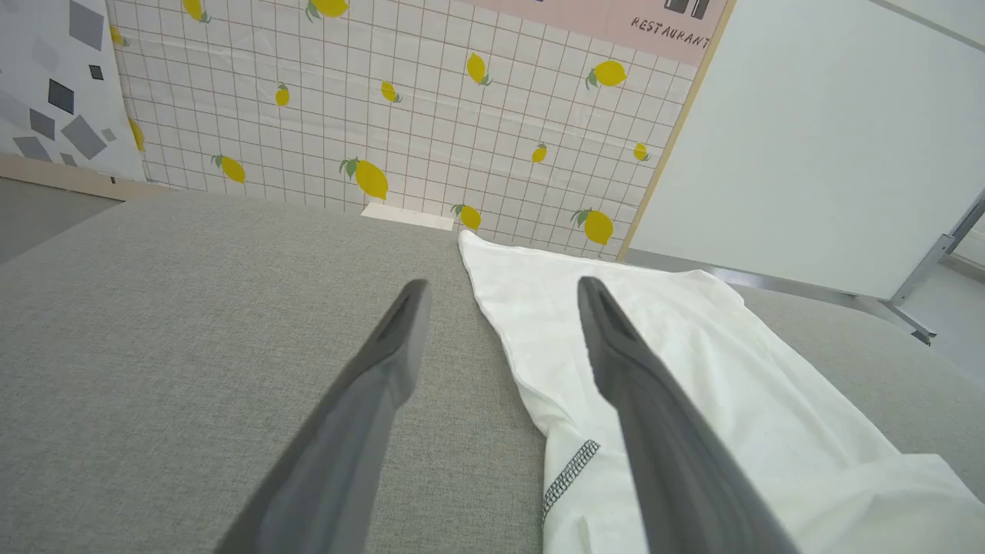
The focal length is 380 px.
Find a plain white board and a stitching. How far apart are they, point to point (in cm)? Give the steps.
Plain white board: at (830, 138), depth ≈ 102.1 cm
Stitching: at (569, 477), depth ≈ 20.9 cm
Offset across the image ≈ 102.3 cm
Depth offset = 102.1 − 20.9 = 81.2 cm
Distance = √(offset across the image² + depth offset²) = √(102.3² + 81.2²) = 130.6 cm
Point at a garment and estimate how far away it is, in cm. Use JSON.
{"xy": [755, 399], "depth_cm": 30.5}
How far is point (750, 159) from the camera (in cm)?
105.6
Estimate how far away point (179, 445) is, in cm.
19.3
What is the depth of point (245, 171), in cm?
92.4
